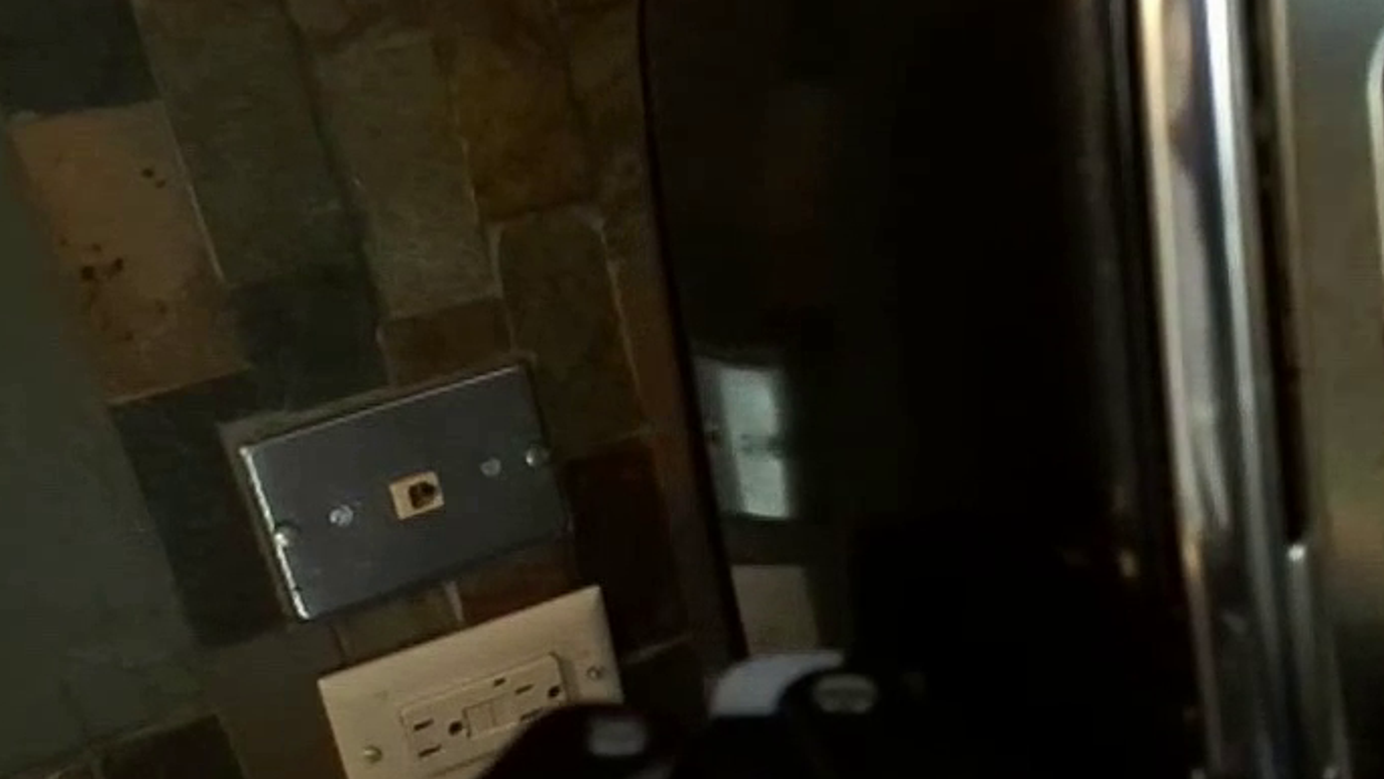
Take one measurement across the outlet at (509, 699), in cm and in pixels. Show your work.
Physical span ≈ 12.0 cm
Opposite edges: (339, 758), (616, 663)
Span in pixels = √((616 - 339)² + (758 - 663)²) = 293 px
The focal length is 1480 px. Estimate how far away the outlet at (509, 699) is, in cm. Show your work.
Distance = focal length · physical span / span in pixels = 1480 · 12.0 / 293 = 60.6 cm
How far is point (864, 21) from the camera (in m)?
0.152
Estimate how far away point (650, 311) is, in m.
0.621
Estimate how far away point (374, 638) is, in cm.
60.1
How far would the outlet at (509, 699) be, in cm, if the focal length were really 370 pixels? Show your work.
Distance = focal length · physical span / span in pixels = 370 · 12.0 / 293 = 15.2 cm
